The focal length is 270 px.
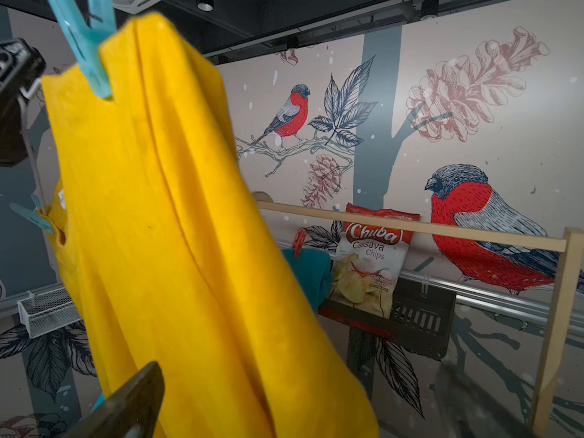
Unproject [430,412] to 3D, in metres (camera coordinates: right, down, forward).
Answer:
(0.363, 0.473, 0.704)

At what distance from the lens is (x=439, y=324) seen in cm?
57.1

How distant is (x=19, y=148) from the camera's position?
240 mm

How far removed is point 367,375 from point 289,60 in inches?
34.37

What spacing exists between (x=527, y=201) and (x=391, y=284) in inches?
11.83

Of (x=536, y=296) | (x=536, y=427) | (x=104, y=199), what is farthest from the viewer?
(x=536, y=296)

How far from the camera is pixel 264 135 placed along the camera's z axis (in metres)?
0.855

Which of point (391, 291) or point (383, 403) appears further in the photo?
point (383, 403)

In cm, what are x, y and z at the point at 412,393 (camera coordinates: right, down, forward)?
(32.5, 43.9, 72.6)

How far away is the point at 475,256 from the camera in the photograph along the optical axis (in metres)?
0.593

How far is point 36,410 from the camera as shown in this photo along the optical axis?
681mm

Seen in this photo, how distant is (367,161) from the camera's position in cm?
69.3

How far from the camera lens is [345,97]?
0.694 metres

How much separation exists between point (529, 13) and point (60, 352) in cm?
123.4

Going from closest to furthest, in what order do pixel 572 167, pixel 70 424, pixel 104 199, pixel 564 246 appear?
pixel 104 199
pixel 564 246
pixel 572 167
pixel 70 424

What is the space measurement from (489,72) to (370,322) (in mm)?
519

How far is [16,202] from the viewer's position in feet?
1.985

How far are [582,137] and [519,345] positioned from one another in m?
0.403

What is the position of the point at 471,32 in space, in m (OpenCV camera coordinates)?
(0.352, -0.339, 0.525)

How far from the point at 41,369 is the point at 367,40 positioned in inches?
42.81

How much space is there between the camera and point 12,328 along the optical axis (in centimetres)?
63.1

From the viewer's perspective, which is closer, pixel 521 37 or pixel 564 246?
pixel 564 246

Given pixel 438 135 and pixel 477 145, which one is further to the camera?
pixel 438 135
